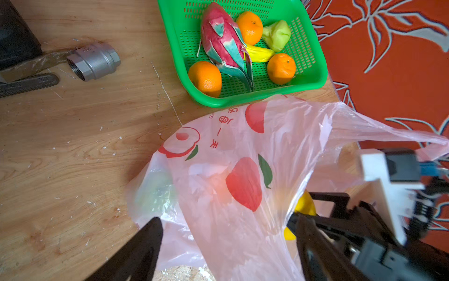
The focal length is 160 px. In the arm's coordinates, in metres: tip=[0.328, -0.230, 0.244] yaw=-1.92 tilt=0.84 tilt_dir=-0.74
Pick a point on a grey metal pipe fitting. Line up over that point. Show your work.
Grey metal pipe fitting: at (93, 61)
Where the gripper would land: (179, 198)
Gap right in the image ≈ -0.154 m
Gap up in the image ≈ 0.199 m
Image right, in the arm's axes = (cos(yaw), sin(yaw)) = (cos(-1.92), sin(-1.92)) = (-0.342, -0.940)
Image up, in the arm's axes = (-sin(yaw), cos(yaw)) = (0.940, -0.342)
Move = gap right · image right + gap up · image up = -0.154 · (-0.342, -0.940) + 0.199 · (0.940, -0.342) = (0.240, 0.077) m
New position = tip + move = (0.328, -0.230) + (0.240, 0.077) = (0.568, -0.153) m
Distance to move = √(0.240² + 0.077²) = 0.252 m
Already lined up (within 0.02 m)? 0.252 ≥ 0.02, so no
